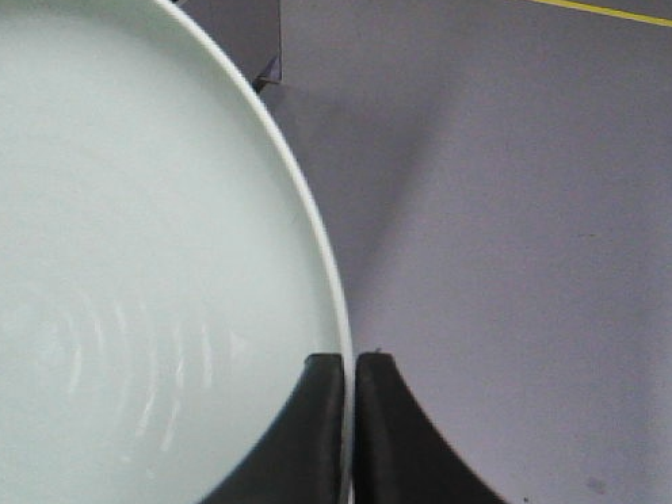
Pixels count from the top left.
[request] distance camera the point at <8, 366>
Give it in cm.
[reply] around 16.4 centimetres
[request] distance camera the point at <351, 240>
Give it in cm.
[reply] around 160.7 centimetres
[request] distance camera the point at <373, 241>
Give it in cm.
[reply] around 160.7 centimetres
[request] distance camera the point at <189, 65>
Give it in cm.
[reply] around 14.4 centimetres
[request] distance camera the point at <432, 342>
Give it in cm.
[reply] around 140.1 centimetres
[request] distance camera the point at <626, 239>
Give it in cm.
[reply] around 165.0 centimetres
